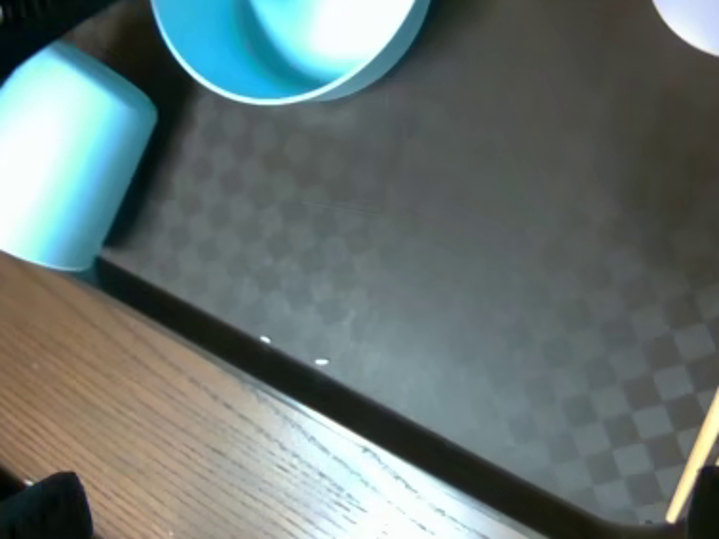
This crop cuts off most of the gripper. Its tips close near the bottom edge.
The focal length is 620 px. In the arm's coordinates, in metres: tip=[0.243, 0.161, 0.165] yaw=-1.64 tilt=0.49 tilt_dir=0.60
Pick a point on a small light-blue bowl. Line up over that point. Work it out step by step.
Small light-blue bowl: pixel (290, 29)
Going straight down, the gripper lands at: (507, 361)
Gap right in the picture: about -0.097 m
Gap up in the picture: about 0.146 m
Picture right, in the arm's axes = (cos(yaw), sin(yaw)) = (cos(-1.64), sin(-1.64)) = (-0.069, -0.998)
Picture up, in the arm's axes = (-sin(yaw), cos(yaw)) = (0.998, -0.069)
Move = gap right * picture right + gap up * picture up = -0.097 * (-0.069, -0.998) + 0.146 * (0.998, -0.069) = (0.152, 0.087) m
New position = tip + move = (0.243, 0.161) + (0.152, 0.087) = (0.395, 0.248) m
Length of the move = sqrt(0.152^2 + 0.087^2) = 0.175 m
Lined up to begin with (within 0.02 m)? 0.175 >= 0.02, so no
